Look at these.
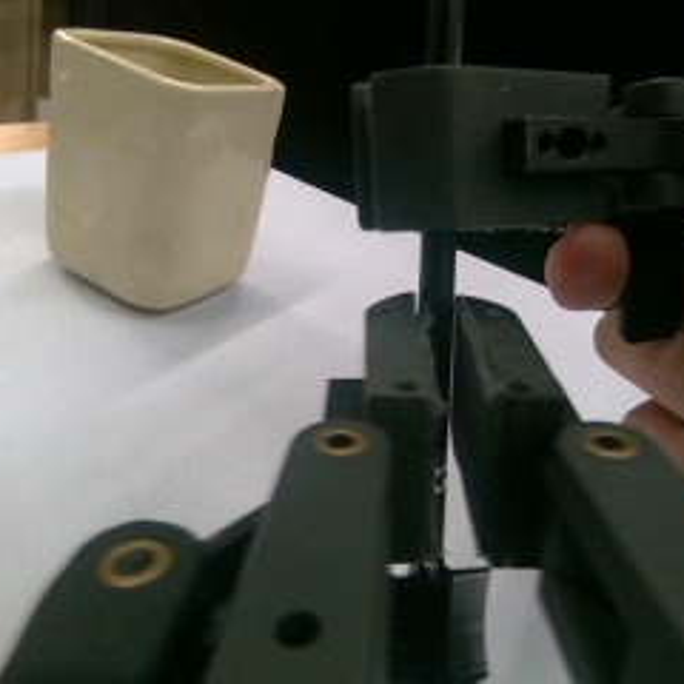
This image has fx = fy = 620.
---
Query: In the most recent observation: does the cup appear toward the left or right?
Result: left
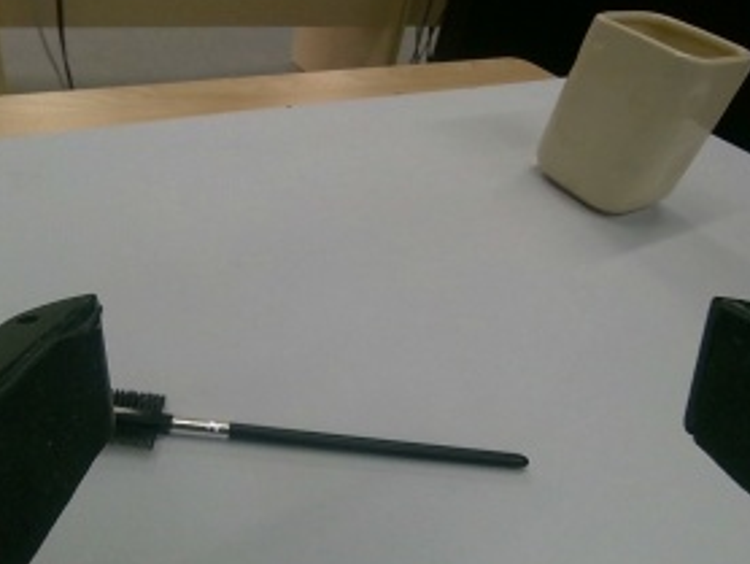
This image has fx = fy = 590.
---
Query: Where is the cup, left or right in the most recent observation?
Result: right
